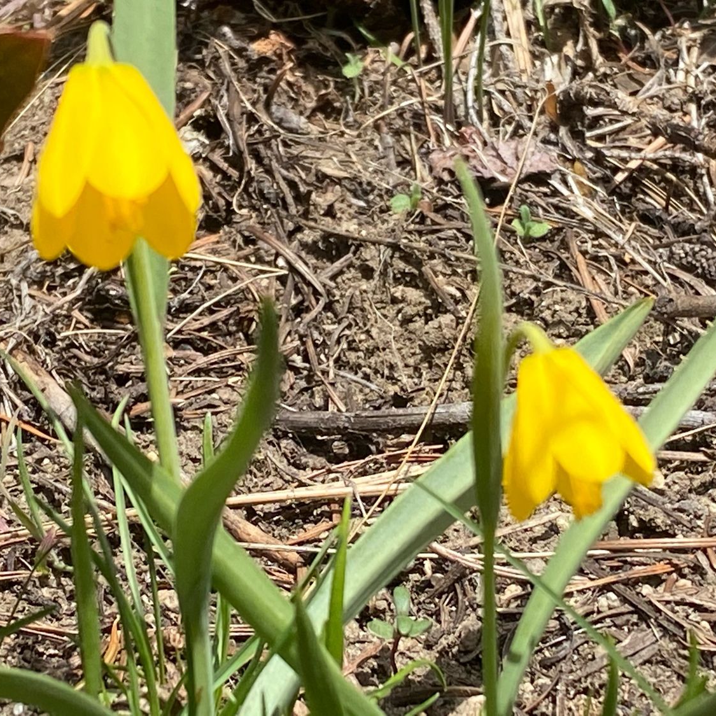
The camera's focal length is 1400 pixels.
The green stem near (154, 354) lies at roughly 6 inches from the camera.
The green leaf near (487, 359) is at a depth of 5 inches.
Between the blade of grass near (84, 578) and the small green sprout near (400, 620), the object deeper in the scene is the small green sprout.
